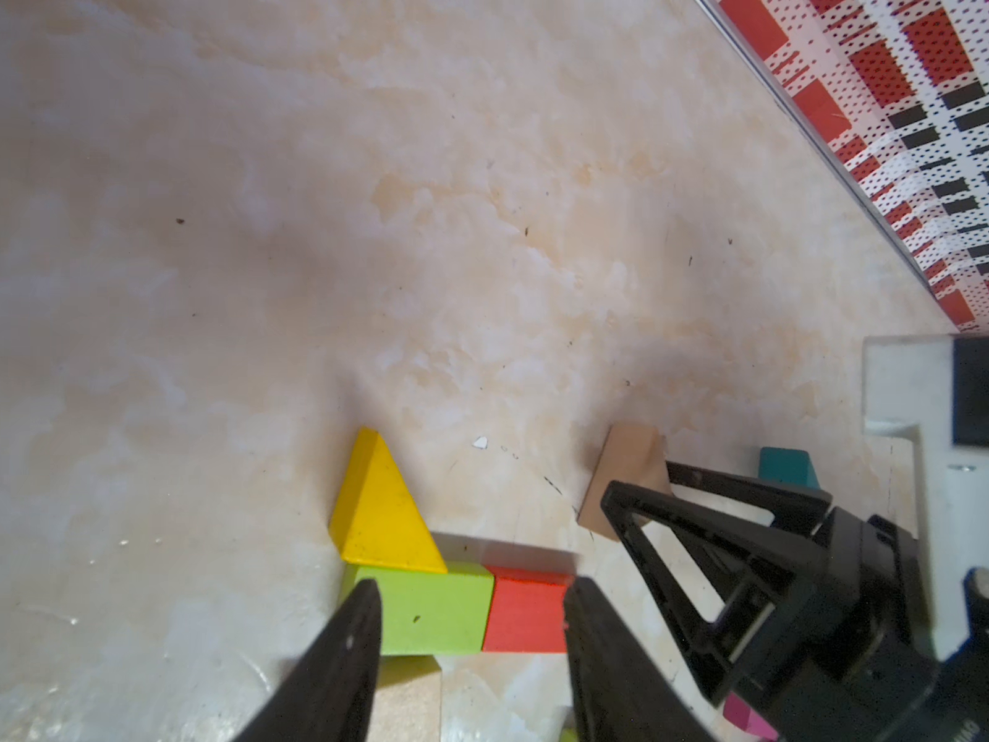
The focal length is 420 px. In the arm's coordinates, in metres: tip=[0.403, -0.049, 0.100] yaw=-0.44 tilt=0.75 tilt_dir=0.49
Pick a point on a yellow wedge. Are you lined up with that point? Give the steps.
Yellow wedge: pixel (386, 509)
Where the gripper would land if lowered vertically: (393, 538)
Offset right in the image ~ -0.003 m
Offset up in the image ~ 0.009 m
Image right, in the arm's axes = (cos(yaw), sin(yaw)) = (cos(-0.44), sin(-0.44)) = (0.905, -0.426)
Image up, in the arm's axes = (-sin(yaw), cos(yaw)) = (0.426, 0.905)
Move = offset right * image right + offset up * image up = -0.003 * (0.905, -0.426) + 0.009 * (0.426, 0.905) = (0.001, 0.009) m
Goal = tip + move = (0.403, -0.049) + (0.001, 0.009) = (0.404, -0.040) m
Length of the move = sqrt(0.001**2 + 0.009**2) = 0.009 m
Lined up (within 0.02 m)? 0.009 < 0.02, so yes
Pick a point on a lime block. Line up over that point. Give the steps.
Lime block: pixel (430, 609)
Where the gripper would land if lowered vertically: (393, 538)
Offset right in the image ~ 0.020 m
Offset up in the image ~ -0.031 m
Image right, in the arm's axes = (cos(yaw), sin(yaw)) = (cos(-0.44), sin(-0.44)) = (0.905, -0.426)
Image up, in the arm's axes = (-sin(yaw), cos(yaw)) = (0.426, 0.905)
Move = offset right * image right + offset up * image up = 0.020 * (0.905, -0.426) + (-0.031) * (0.426, 0.905) = (0.005, -0.037) m
Goal = tip + move = (0.403, -0.049) + (0.005, -0.037) = (0.408, -0.086) m
Length of the move = sqrt(0.005**2 + (-0.037)**2) = 0.037 m
Lined up already (within 0.02 m)? 0.037 >= 0.02, so no
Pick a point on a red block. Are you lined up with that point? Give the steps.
Red block: pixel (525, 614)
Where the gripper would land if lowered vertically: (393, 538)
Offset right in the image ~ 0.066 m
Offset up in the image ~ -0.043 m
Image right, in the arm's axes = (cos(yaw), sin(yaw)) = (cos(-0.44), sin(-0.44)) = (0.905, -0.426)
Image up, in the arm's axes = (-sin(yaw), cos(yaw)) = (0.426, 0.905)
Move = offset right * image right + offset up * image up = 0.066 * (0.905, -0.426) + (-0.043) * (0.426, 0.905) = (0.041, -0.067) m
Goal = tip + move = (0.403, -0.049) + (0.041, -0.067) = (0.444, -0.116) m
Length of the move = sqrt(0.041**2 + (-0.067)**2) = 0.079 m
Lined up (within 0.02 m)? 0.079 >= 0.02, so no
